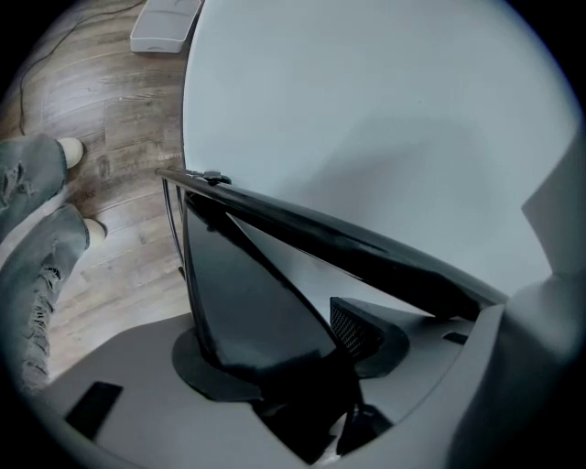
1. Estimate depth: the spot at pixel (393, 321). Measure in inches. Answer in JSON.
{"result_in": 2.0}
